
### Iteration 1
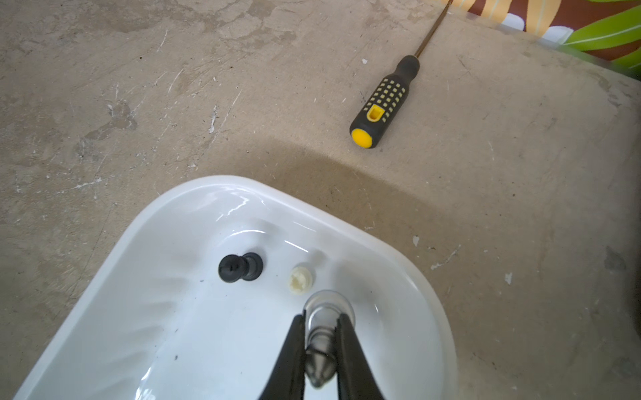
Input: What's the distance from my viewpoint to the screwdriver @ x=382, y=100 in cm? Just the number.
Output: 17.6
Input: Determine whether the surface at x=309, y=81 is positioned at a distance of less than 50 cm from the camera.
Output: yes
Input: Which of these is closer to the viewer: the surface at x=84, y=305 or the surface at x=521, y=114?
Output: surface at x=84, y=305

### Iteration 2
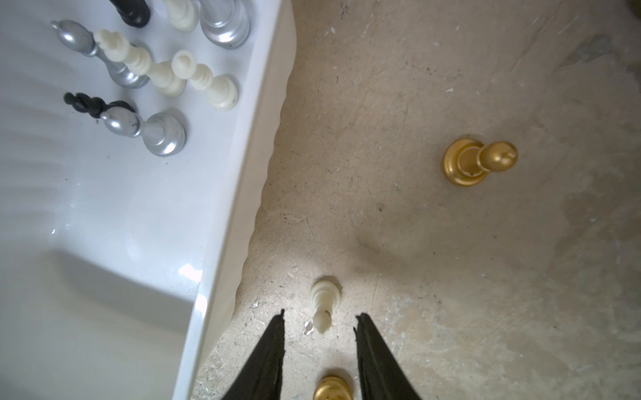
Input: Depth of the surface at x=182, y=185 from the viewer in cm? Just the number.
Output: 14.9

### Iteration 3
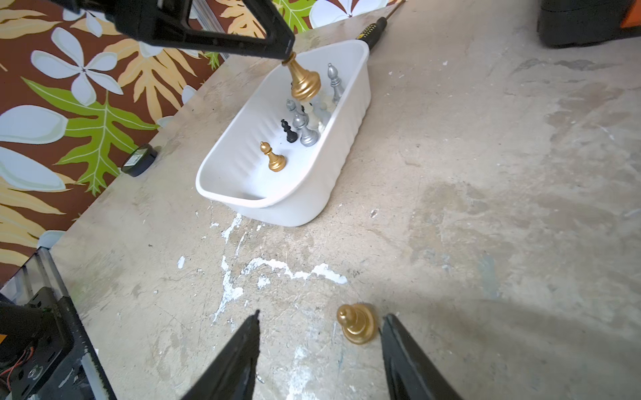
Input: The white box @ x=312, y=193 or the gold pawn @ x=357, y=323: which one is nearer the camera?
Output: gold pawn
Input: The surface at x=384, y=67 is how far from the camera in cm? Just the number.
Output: 34.7
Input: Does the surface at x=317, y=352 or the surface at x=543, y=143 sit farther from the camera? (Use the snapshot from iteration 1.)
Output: surface at x=543, y=143
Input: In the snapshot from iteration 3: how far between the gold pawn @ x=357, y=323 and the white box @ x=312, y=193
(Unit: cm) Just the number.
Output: 10.9

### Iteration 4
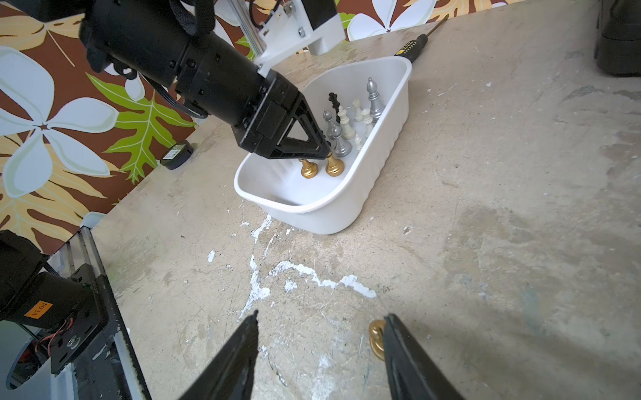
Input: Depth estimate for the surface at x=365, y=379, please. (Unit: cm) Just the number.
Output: 16.4

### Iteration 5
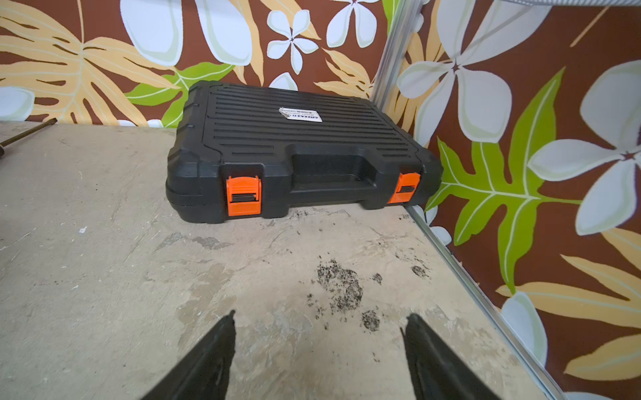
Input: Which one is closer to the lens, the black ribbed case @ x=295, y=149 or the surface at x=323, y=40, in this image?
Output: black ribbed case @ x=295, y=149
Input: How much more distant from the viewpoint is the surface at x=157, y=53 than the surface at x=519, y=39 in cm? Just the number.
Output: 9.3

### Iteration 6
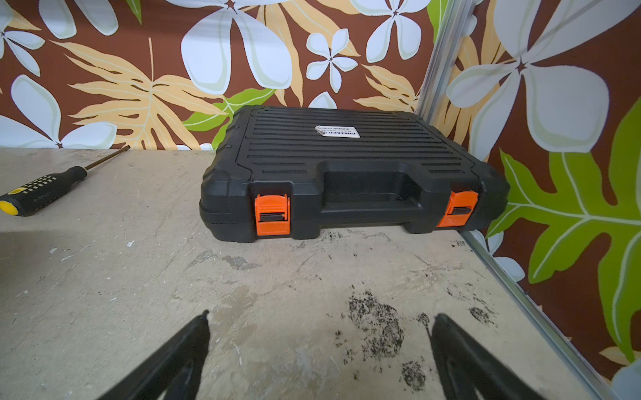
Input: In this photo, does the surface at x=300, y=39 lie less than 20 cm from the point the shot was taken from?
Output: no
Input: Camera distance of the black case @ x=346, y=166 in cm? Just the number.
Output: 27.0
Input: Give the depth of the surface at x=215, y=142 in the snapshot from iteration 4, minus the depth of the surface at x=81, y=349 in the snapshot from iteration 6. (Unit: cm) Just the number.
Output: 37.7
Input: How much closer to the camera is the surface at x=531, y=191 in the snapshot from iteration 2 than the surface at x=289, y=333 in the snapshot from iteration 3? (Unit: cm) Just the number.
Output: 6.0
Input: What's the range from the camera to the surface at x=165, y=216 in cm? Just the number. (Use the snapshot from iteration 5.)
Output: 26.5
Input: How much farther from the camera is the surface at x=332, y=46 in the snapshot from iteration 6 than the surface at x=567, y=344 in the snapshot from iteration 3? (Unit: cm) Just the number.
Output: 28.0
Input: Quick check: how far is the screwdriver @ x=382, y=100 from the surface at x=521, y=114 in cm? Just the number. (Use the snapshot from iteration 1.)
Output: 14.1
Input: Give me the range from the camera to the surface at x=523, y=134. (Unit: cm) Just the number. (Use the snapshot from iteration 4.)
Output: 22.8
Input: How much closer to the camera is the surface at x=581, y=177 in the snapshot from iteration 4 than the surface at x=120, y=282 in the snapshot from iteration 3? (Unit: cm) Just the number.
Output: 14.4
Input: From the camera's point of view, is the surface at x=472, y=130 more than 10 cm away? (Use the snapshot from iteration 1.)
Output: yes
